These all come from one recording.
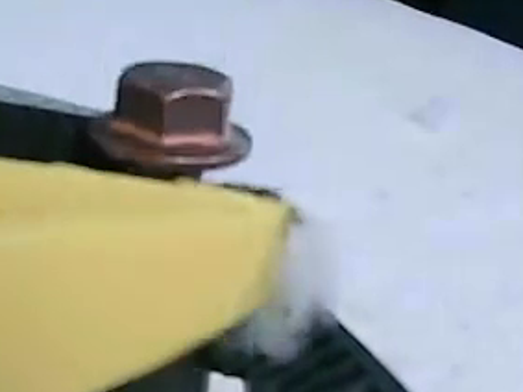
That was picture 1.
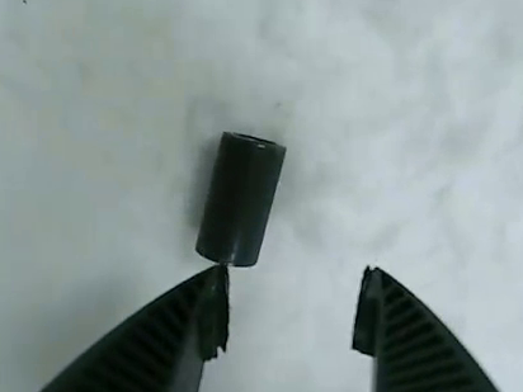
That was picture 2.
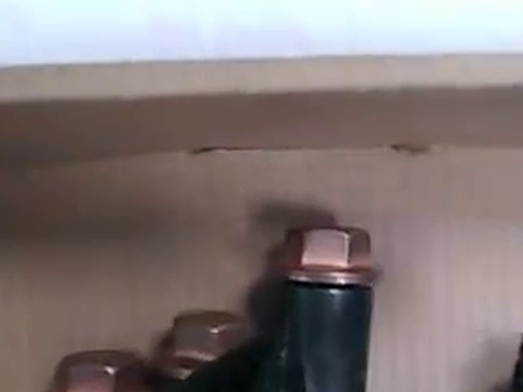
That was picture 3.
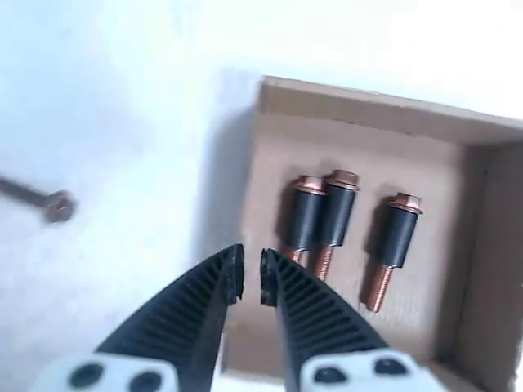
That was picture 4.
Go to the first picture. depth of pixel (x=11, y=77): 344 millimetres.
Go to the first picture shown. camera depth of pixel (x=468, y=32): 432 millimetres.
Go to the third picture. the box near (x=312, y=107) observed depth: 109 millimetres.
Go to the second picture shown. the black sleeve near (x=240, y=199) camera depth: 146 millimetres.
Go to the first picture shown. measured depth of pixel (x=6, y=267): 72 millimetres.
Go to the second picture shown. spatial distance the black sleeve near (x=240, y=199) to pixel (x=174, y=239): 28 millimetres.
